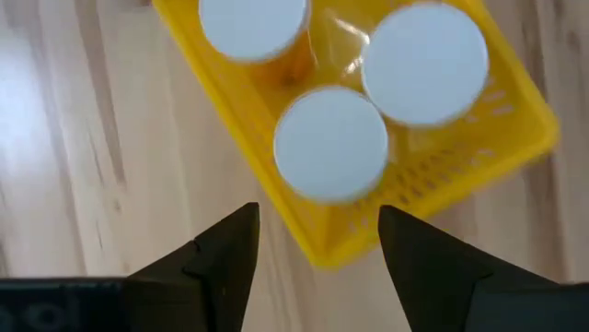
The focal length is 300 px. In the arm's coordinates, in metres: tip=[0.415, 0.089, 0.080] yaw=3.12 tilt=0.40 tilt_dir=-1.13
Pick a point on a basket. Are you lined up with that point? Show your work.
Basket: pixel (324, 238)
Spot straight below the gripper: (331, 208)
Offset right in the image ≈ -0.003 m
Offset up in the image ≈ -0.013 m
Image right, in the arm's axes = (cos(yaw), sin(yaw)) = (cos(3.12), sin(3.12)) = (-1.000, 0.022)
Image up, in the arm's axes = (-sin(yaw), cos(yaw)) = (-0.022, -1.000)
Move = offset right · image right + offset up · image up = -0.003 · (-1.000, 0.022) + (-0.013) · (-0.022, -1.000) = (0.003, 0.013) m
Target = tip + move = (0.415, 0.089) + (0.003, 0.013) = (0.418, 0.102) m
Distance to move = √(0.003² + 0.013²) = 0.013 m
Lined up (within 0.02 m)? 0.013 < 0.02, so yes
